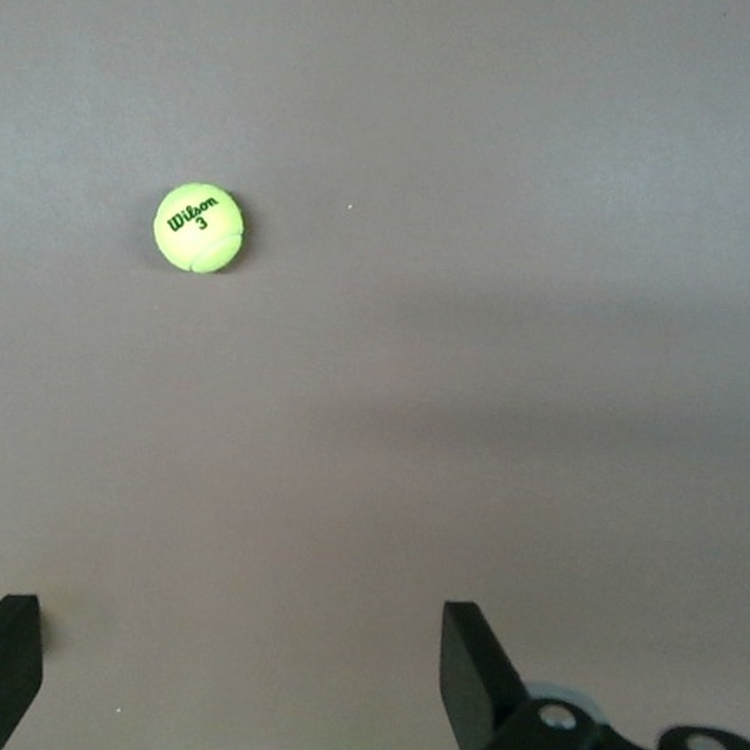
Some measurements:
You point straight at the ball seen at x=199, y=223 after moving 0.054 m to the left and 0.150 m up.
Only counting the approach direction, the ball seen at x=199, y=223 is forward of the fingertip plane by 0.361 m.
